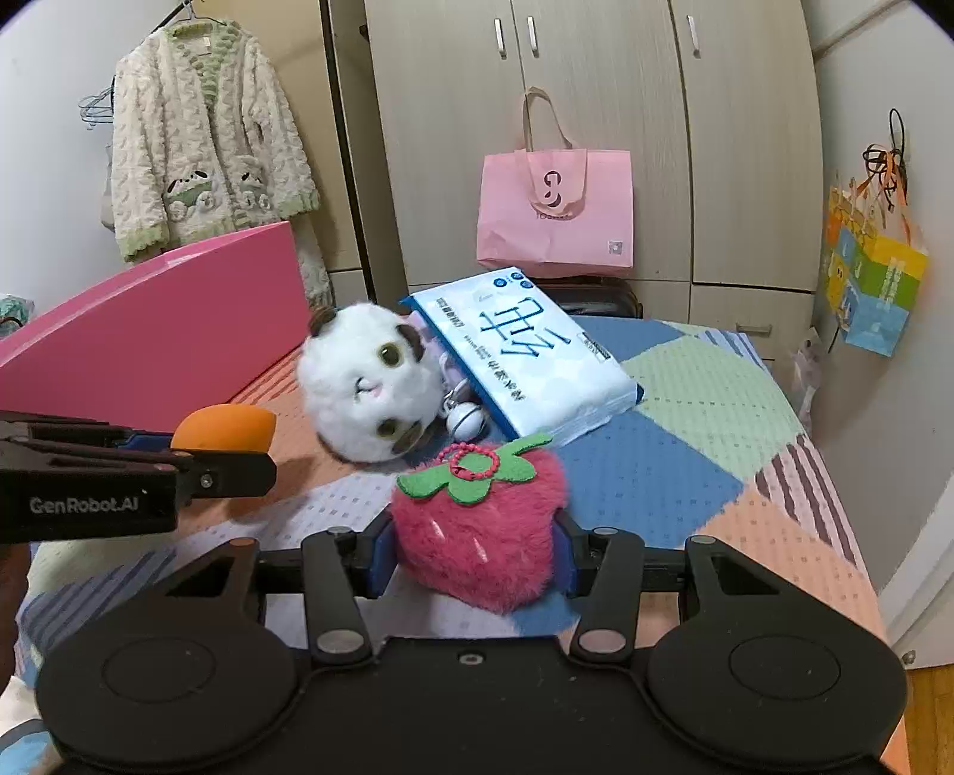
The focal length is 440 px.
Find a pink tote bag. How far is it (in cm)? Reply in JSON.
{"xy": [554, 211], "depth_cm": 80.1}
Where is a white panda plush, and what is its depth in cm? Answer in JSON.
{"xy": [372, 386], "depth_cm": 18.4}
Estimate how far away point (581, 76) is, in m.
0.723
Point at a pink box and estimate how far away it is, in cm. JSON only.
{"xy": [173, 334], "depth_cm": 24.1}
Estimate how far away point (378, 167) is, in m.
1.146
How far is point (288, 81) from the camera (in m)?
0.939
